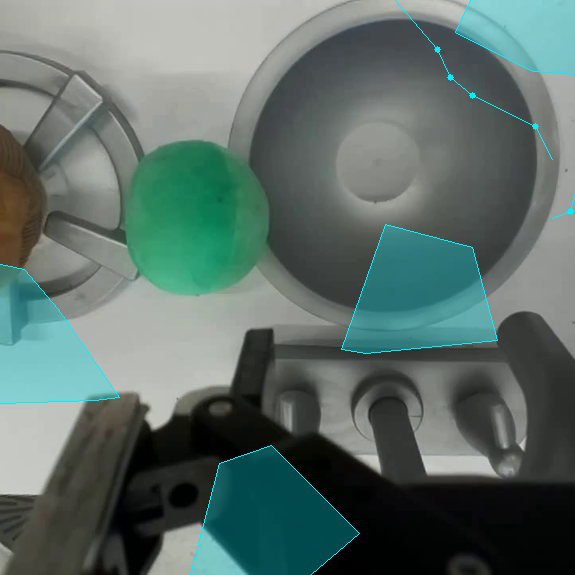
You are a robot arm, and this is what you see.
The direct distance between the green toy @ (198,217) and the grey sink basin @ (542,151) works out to 18 centimeters.
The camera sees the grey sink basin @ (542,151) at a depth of 31 centimeters.
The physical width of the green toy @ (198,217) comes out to 6 centimeters.
